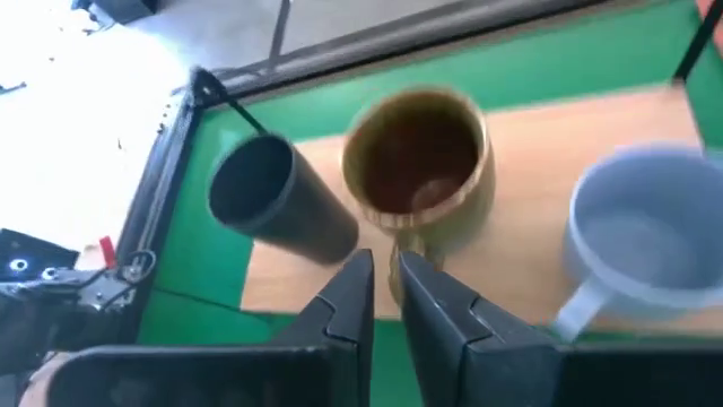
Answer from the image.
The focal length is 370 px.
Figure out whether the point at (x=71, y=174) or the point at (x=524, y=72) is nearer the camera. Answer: point at (x=524, y=72)
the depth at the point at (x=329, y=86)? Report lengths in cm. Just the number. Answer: 53.7
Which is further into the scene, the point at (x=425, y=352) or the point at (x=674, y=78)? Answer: point at (x=674, y=78)
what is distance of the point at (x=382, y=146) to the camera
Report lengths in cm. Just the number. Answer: 28.4
